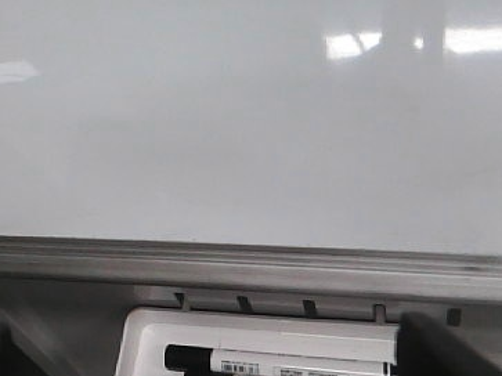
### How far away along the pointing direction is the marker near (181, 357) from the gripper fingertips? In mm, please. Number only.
268

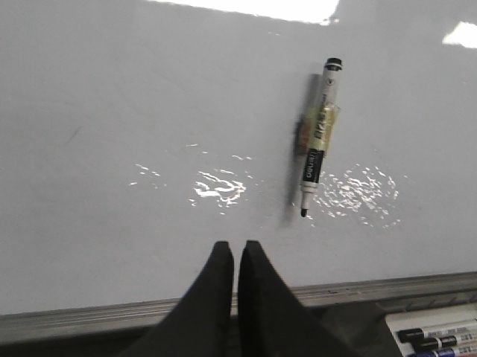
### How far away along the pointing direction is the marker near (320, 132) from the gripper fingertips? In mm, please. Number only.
197

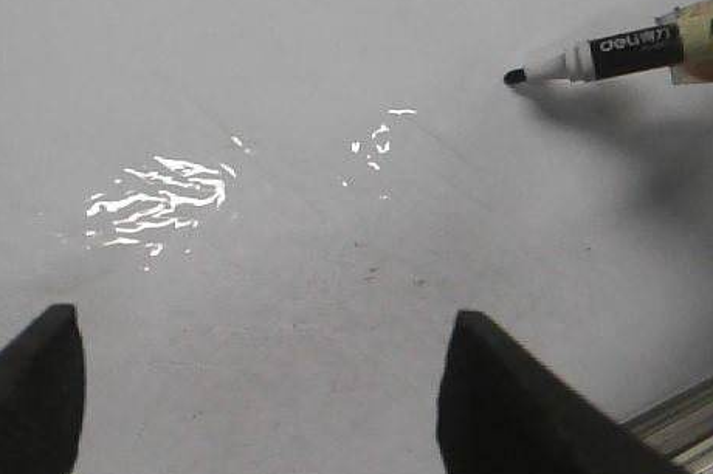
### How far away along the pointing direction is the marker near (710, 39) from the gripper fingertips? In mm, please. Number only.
144

